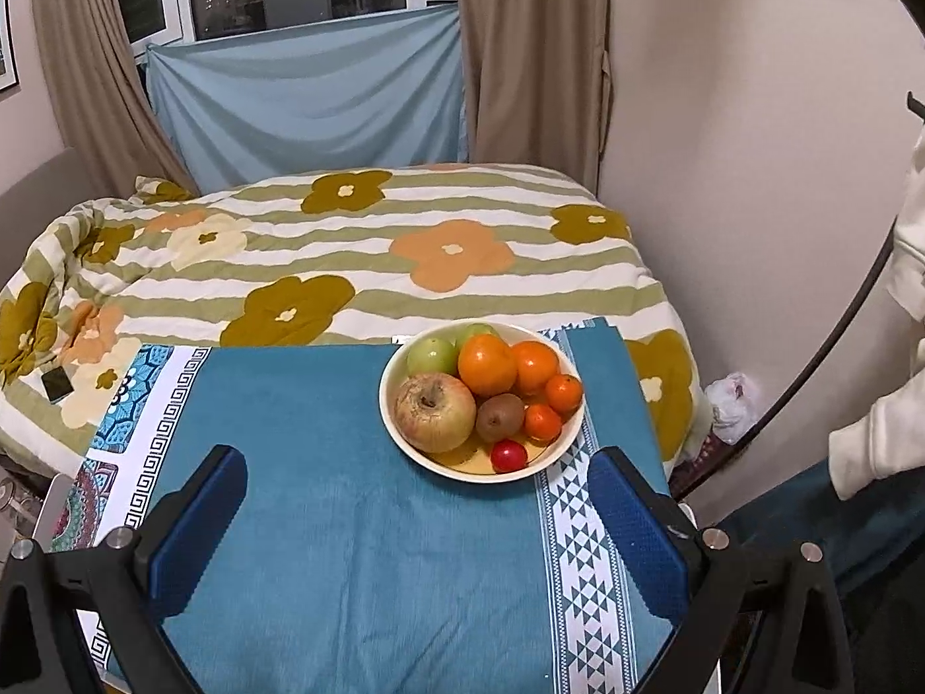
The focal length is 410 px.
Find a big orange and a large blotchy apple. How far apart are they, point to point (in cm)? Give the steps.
Big orange: pixel (486, 363), depth ≈ 34.9 cm
Large blotchy apple: pixel (434, 411), depth ≈ 33.2 cm
Difference in the image plane ≈ 6.0 cm
Depth difference = 34.9 - 33.2 = 1.7 cm
Total distance = sqrt(difference in the image plane^2 + depth difference^2) = sqrt(6.0^2 + 1.7^2) = 6.2 cm
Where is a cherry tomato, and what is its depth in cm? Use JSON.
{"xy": [508, 456], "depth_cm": 33.2}
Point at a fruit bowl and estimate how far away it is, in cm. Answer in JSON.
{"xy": [413, 458], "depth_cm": 33.3}
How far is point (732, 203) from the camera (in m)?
0.673
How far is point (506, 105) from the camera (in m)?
1.246
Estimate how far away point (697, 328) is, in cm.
87.3
